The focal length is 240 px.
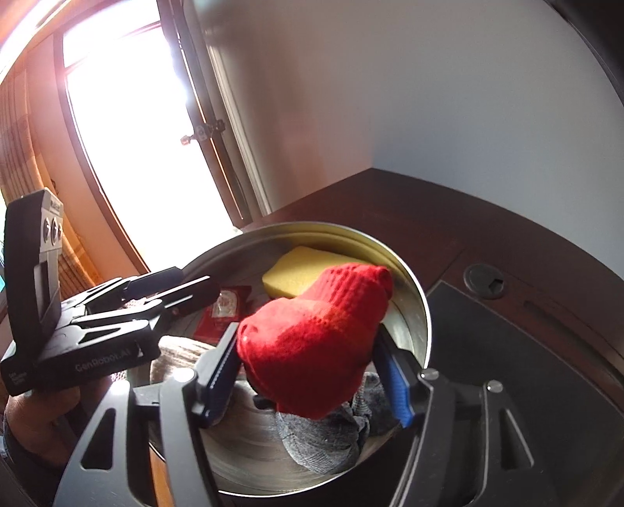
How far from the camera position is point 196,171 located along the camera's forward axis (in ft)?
2.653

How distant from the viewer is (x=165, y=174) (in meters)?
0.998

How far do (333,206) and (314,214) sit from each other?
45mm

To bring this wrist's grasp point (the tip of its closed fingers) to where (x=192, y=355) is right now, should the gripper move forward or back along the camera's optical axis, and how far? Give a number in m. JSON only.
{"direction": "forward", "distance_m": 0.047}

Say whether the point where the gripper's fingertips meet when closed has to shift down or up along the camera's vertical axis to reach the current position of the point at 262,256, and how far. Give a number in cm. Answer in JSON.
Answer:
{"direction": "up", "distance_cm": 5.0}

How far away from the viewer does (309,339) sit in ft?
0.301

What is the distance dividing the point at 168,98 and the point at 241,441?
1147mm

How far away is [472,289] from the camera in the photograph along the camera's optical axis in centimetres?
22.0

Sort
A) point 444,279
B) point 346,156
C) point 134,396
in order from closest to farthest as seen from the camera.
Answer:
point 134,396 → point 444,279 → point 346,156

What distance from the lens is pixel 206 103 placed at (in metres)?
0.669

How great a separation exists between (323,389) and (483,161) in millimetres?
469

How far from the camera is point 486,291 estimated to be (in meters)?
0.212

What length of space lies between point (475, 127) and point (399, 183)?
224 mm

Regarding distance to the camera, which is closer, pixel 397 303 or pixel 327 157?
pixel 397 303

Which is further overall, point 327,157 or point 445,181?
point 327,157

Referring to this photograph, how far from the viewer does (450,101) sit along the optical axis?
0.303m

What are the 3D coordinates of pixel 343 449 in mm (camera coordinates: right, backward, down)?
(22, -108, 106)

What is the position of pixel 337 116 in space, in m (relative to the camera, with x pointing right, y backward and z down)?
(0.094, -0.580, -0.429)

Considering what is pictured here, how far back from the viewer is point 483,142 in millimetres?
298

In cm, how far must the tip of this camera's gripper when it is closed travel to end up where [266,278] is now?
13.7

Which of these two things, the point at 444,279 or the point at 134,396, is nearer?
the point at 134,396

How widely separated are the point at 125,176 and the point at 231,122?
71.1 cm

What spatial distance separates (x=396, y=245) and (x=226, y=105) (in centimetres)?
130.6

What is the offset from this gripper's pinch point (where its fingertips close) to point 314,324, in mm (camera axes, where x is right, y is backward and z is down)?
(3, 34, -13)

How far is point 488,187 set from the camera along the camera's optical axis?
339mm

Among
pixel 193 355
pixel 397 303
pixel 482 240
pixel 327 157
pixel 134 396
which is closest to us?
pixel 134 396

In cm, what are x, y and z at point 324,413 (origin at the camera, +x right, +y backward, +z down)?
(0.9, -9.7, 6.9)
